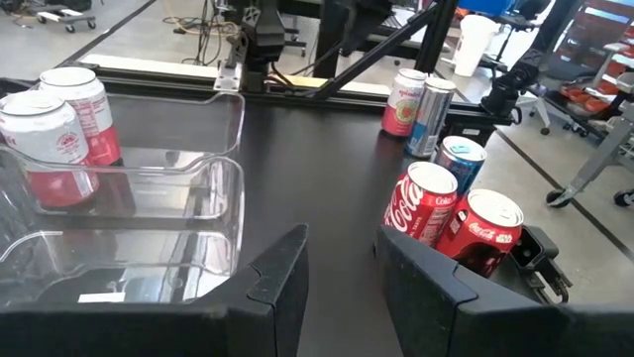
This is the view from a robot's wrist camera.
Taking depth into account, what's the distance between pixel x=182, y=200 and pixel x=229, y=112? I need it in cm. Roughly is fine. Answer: Best guess: 28 cm.
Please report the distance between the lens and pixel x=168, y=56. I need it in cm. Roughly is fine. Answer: Roughly 316 cm.
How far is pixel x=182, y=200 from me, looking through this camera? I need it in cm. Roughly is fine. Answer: Its depth is about 42 cm.
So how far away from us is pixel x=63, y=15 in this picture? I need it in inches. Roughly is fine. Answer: 139 in or so.
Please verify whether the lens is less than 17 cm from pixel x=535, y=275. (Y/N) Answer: N
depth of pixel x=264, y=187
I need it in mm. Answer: 488 mm, roughly.
